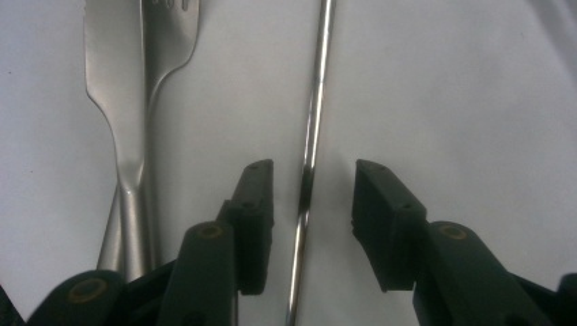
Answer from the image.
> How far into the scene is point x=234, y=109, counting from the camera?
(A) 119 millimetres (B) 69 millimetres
A
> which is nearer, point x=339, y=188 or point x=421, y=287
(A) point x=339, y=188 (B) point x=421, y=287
B
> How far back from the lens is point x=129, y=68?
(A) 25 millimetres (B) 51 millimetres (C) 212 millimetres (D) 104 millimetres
D
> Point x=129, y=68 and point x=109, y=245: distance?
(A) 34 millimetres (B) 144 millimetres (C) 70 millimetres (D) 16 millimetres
C
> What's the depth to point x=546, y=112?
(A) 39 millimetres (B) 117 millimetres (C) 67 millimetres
B
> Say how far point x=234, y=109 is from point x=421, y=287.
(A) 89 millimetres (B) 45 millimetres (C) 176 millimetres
A
